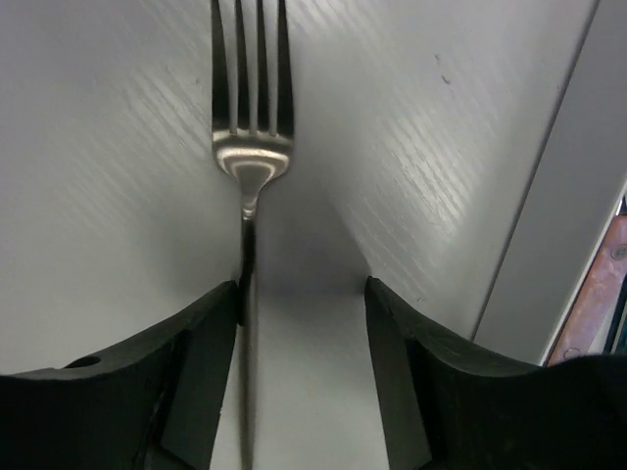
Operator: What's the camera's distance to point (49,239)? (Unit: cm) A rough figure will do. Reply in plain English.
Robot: Along the camera's viewing axis, point (49,239) is 14 cm out.
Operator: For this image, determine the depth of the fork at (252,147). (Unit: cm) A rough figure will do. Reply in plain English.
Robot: The z-distance from the camera to the fork at (252,147) is 12 cm.
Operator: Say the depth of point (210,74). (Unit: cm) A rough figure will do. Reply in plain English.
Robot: From where the picture was taken, point (210,74) is about 12 cm away.
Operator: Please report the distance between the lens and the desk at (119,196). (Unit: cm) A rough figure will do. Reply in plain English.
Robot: The range from the camera to the desk at (119,196) is 13 cm.
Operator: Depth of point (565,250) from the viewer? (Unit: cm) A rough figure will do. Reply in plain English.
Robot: The camera sees point (565,250) at a depth of 14 cm.
